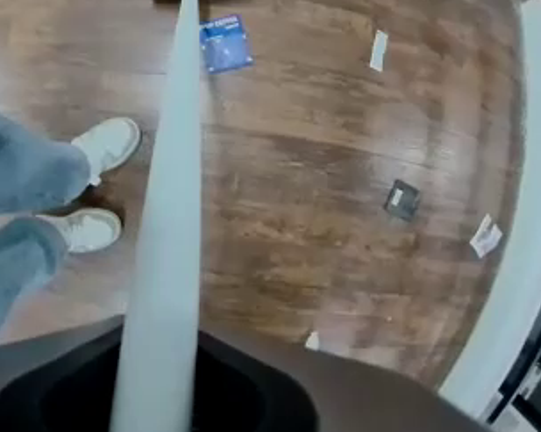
Which of these is closer to the viewer: the white strip located at (379, 50) or the dark square located at (403, 200)? white strip
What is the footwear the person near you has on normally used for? Protecting feet while walking
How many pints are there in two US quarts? There are four pints in two US quarts.
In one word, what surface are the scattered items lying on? Floor
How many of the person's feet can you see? You can see two feet.
